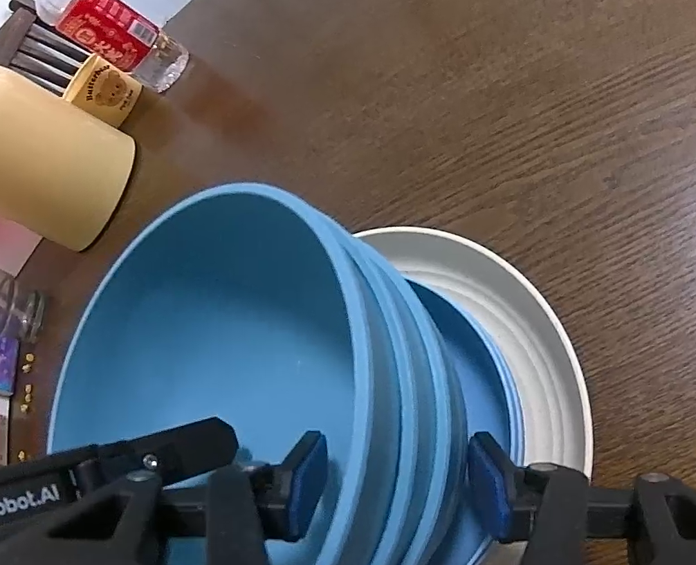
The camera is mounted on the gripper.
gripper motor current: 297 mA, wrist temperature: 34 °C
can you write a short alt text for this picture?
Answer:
a black robot gripper reaches around a stack of blue bowls above a pale grey dish on a dark wooden table.
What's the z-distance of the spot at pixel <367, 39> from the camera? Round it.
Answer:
That's 34 cm.
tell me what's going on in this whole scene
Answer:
a black gripper is at a tilted stack of blue bowls, with more blue dishes and a pale grey one just behind them. they're over a dark brown wood-grain table. off to the upper left there's a yellow cylinder-shaped container, a small tan cup with a bear face and a clear bottle with a red label.
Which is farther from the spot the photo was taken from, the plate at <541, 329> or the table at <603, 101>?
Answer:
That's the table.
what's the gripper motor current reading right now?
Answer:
297 mA
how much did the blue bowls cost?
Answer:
there's no way to tell the price of the bowls from the photo.
